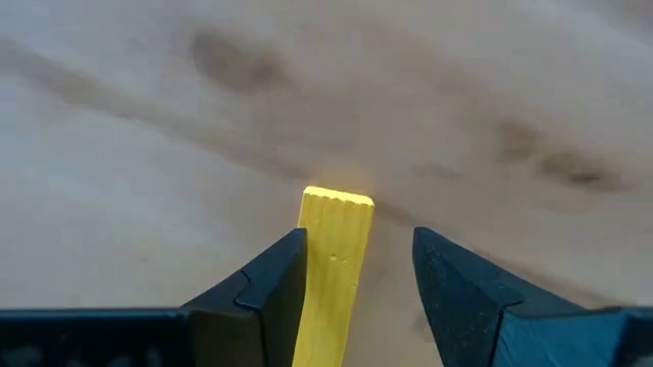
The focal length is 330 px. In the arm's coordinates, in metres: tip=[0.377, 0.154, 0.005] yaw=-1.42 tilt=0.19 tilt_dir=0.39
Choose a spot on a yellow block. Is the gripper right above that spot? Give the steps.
Yellow block: at (337, 212)
Going straight down, the gripper lands at: (364, 240)
Error right in the picture: about -0.010 m
Error up in the picture: about 0.009 m
Picture right, in the arm's axes = (cos(yaw), sin(yaw)) = (cos(-1.42), sin(-1.42)) = (0.150, -0.989)
Picture up, in the arm's axes = (-sin(yaw), cos(yaw)) = (0.989, 0.150)
Move = error right * picture right + error up * picture up = -0.010 * (0.150, -0.989) + 0.009 * (0.989, 0.150) = (0.007, 0.011) m
New position = tip + move = (0.377, 0.154) + (0.007, 0.011) = (0.384, 0.165) m
Distance to move = sqrt(0.007^2 + 0.011^2) = 0.013 m
Lined up (within 0.02 m)? 0.013 < 0.02, so yes
